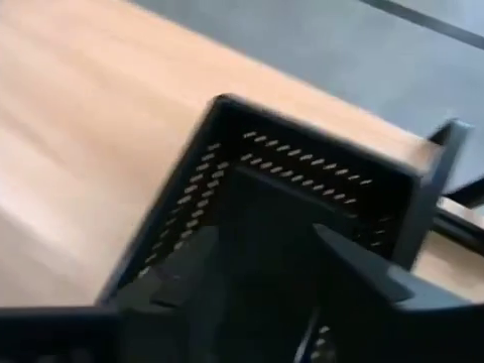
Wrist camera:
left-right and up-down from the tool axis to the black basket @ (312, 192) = Right 4 cm and down 2 cm.
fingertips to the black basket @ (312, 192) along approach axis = 10 cm.
